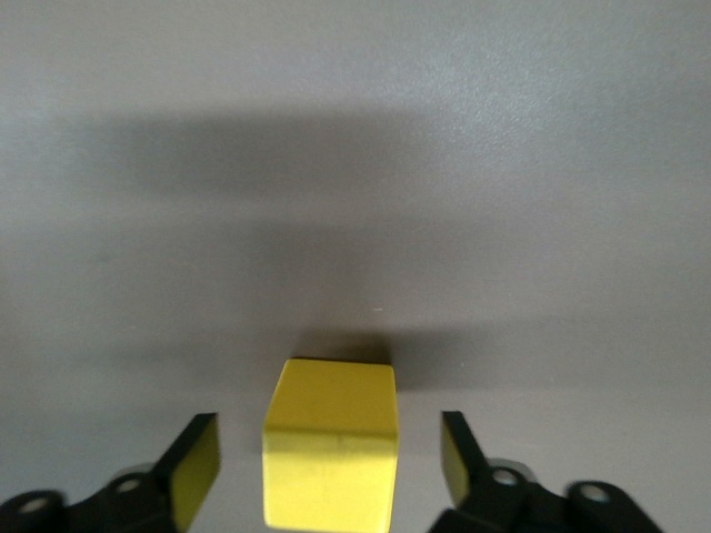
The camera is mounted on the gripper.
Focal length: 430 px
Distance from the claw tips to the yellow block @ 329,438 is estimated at 0.017 m.
